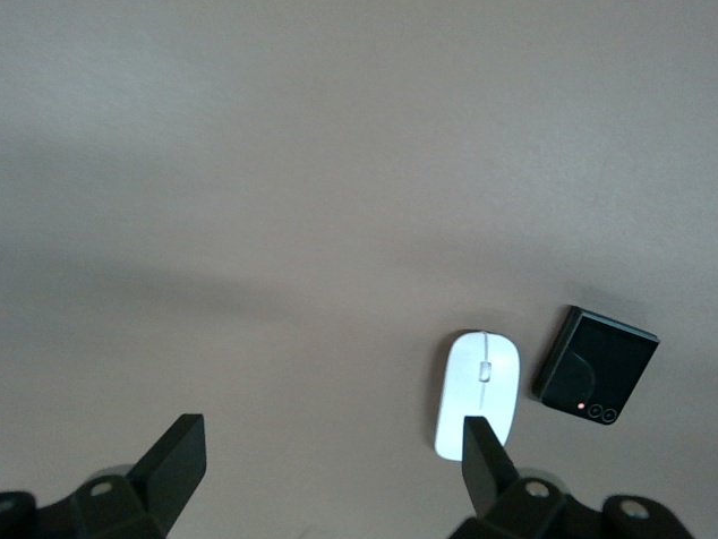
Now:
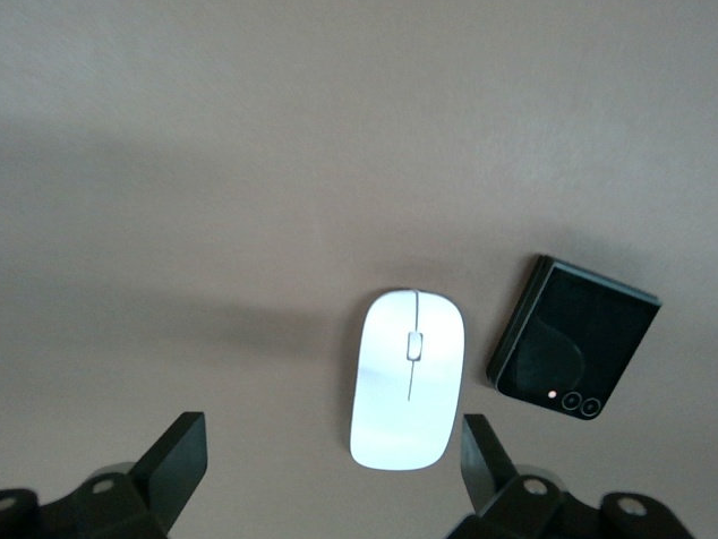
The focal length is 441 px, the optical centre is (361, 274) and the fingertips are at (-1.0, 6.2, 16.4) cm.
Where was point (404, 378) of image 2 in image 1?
[477, 394]
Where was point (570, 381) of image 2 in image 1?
[593, 396]
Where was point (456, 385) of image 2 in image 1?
[513, 400]
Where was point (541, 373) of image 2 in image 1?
[573, 390]
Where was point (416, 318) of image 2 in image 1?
[485, 352]
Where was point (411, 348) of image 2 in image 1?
[482, 373]
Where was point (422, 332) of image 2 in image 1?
[490, 362]
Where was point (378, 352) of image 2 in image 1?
[459, 376]
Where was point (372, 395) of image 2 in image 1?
[454, 406]
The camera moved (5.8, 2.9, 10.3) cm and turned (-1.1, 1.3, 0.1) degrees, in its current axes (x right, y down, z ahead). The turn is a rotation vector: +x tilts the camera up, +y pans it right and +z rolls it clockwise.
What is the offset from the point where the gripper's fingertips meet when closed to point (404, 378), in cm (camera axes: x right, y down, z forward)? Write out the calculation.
Match in image 1: (477, 394)
Lens distortion: small
Corrected for the turn = (477, 394) rotated by (1.1, -1.3, -0.1) degrees = (466, 384)
Parallax in x = 466 - 404 = 62 px
Pixels from centre = 466 - 361 = 105 px
Depth = (focal length × move right - pixels from centre × move ahead) / parallax = (441 × 5.8 - 105 × 10.3) / 62 = (2557.8 - 1081.5) / 62 = 1476.3 / 62 = 23.8 cm
Right of the camera = (x - centre x) × depth / focal length = (404 - 361) × 23.8 / 441 = 2.3 cm
Down from the camera = (y - centre y) × depth / focal length = (378 - 274) × 23.8 / 441 = 5.6 cm
From the fingertips = (right, down, depth) - fingertips = (2.3, 5.6, 23.8) - (-1.0, 6.2, 16.4) = (3.3, -0.6, 7.4) cm
Between the fingers? no
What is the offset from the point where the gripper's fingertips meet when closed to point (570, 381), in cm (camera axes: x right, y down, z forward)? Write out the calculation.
Match in image 1: (593, 396)
Lens distortion: small
Corrected for the turn = (593, 396) rotated by (1.1, -1.3, -0.1) degrees = (579, 385)
Parallax in x = 579 - 570 = 9 px, too small to triangulate
Depth by eye ≈ 25.3 cm
Right of the camera = (x - centre x) × depth / focal length = (570 - 361) × 25.3 / 441 = 12.0 cm
Down from the camera = (y - centre y) × depth / focal length = (381 - 274) × 25.3 / 441 = 6.1 cm
From the fingertips = (right, down, depth) - fingertips = (12.0, 6.1, 25.3) - (-1.0, 6.2, 16.4) = (13.0, -0.1, 8.9) cm
Between the fingers? no
